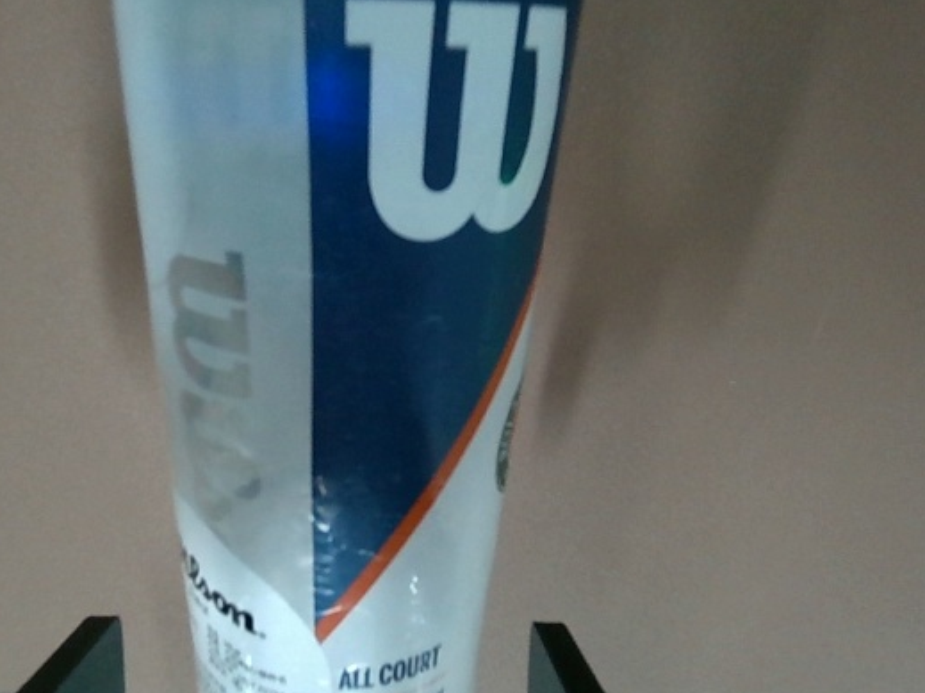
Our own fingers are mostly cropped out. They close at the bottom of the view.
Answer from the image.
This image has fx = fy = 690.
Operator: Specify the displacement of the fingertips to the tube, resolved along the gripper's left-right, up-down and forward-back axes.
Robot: Approximately 0.3 inches to the right, 4.1 inches up and 2.6 inches back.
